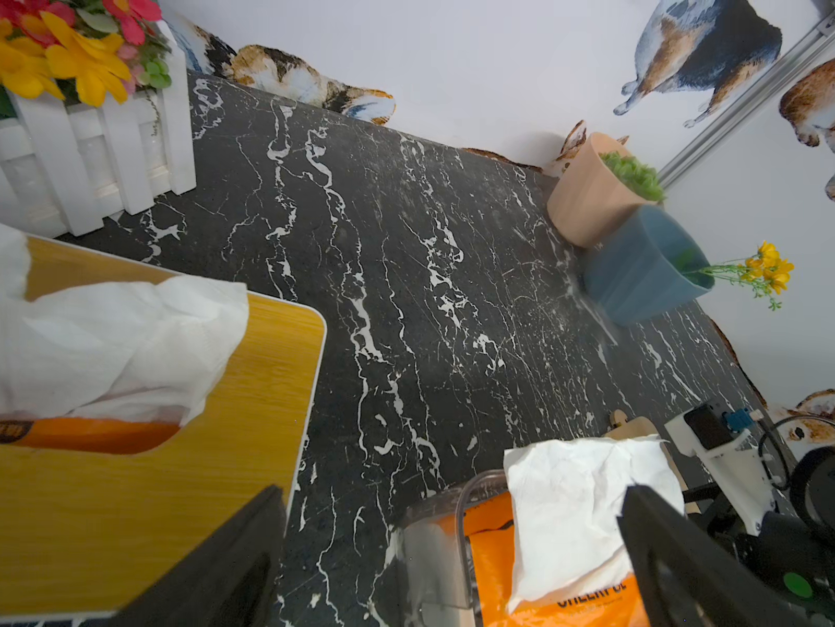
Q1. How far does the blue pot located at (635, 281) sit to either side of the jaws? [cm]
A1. 22.8cm right.

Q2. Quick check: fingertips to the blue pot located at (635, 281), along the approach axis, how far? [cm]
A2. 35.5cm.

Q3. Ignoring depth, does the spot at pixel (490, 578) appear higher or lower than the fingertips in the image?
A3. Lower.

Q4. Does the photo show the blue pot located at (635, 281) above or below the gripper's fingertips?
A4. Above.

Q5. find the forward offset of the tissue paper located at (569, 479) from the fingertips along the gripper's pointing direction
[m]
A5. 0.079m.

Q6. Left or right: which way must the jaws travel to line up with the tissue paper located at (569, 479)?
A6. Right.

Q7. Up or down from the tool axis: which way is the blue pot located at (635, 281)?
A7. Down.

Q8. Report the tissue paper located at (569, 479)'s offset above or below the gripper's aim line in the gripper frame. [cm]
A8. 9.1cm down.

